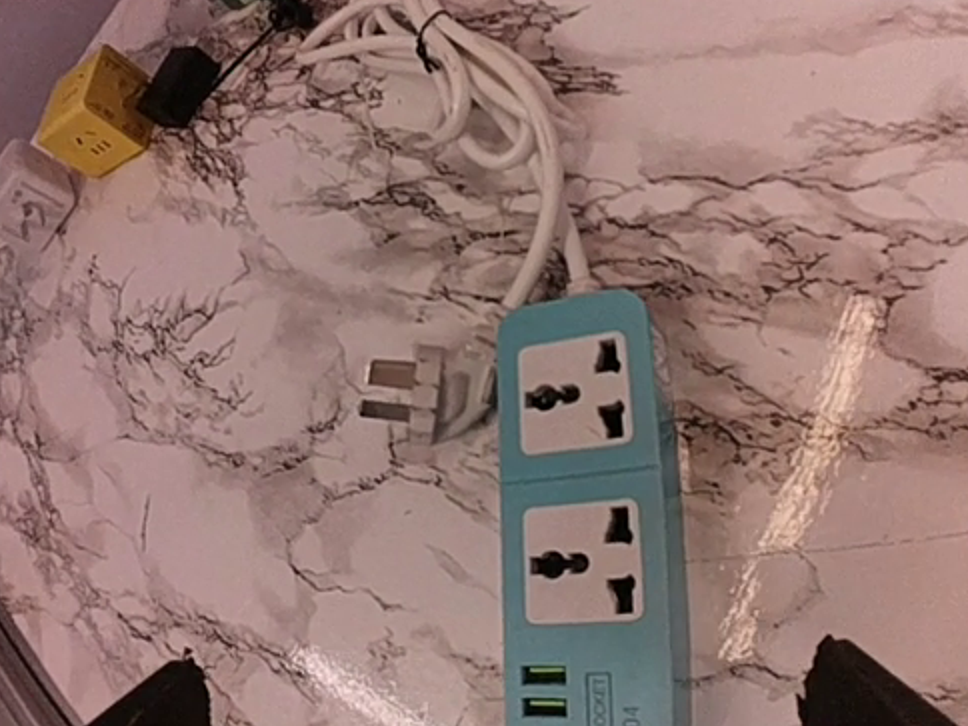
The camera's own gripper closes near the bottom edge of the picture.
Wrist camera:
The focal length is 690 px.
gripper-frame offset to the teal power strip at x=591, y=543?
2.6cm to the right; 4.0cm down; 8.3cm forward
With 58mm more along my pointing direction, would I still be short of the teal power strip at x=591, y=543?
yes
